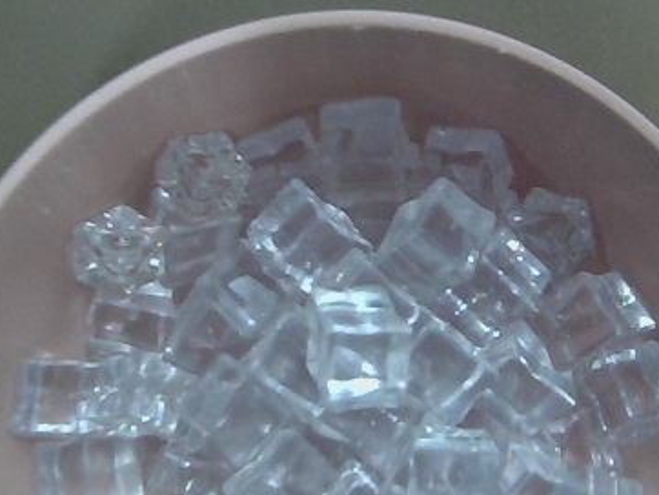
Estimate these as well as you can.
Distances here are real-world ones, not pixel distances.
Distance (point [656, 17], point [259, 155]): 5.8 inches
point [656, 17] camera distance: 11.1 inches
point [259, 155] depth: 9.4 inches
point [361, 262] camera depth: 8.9 inches
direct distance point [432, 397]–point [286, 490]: 1.9 inches
